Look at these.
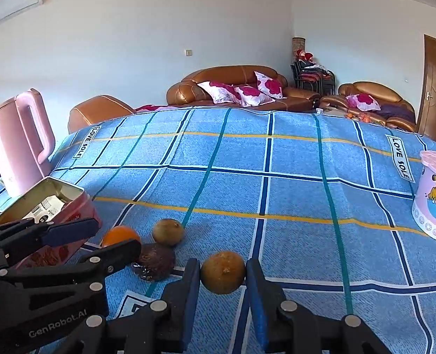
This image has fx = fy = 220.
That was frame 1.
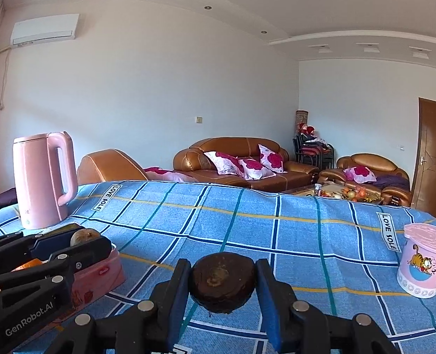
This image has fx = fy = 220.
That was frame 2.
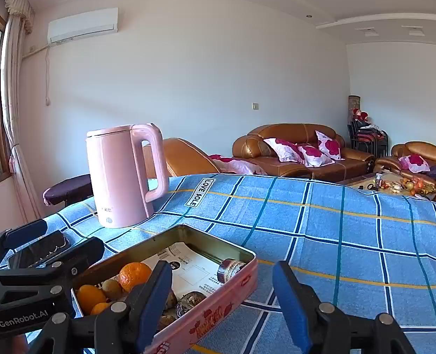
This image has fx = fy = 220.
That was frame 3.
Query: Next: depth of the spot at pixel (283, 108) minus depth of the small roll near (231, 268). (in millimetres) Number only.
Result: 2721
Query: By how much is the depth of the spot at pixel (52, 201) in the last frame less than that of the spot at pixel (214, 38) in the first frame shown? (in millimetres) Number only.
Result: 1170
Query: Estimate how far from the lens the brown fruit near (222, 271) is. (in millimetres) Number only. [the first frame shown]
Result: 105
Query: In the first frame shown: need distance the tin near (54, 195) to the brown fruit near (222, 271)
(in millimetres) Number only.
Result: 322
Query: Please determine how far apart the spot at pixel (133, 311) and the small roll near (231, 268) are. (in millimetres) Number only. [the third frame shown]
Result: 180
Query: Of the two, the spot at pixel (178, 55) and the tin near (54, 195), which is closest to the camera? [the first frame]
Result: tin near (54, 195)
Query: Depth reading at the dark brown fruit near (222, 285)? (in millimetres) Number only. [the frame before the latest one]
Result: 95
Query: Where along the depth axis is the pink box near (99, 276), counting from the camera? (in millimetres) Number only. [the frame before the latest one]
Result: 199
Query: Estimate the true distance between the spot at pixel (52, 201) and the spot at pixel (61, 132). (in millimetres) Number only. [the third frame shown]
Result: 796
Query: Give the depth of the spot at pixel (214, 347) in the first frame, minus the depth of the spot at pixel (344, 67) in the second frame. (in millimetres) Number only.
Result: -3230
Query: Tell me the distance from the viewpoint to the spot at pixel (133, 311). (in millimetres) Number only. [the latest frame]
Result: 69
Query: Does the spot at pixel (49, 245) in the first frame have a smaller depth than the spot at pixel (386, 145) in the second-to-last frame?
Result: yes
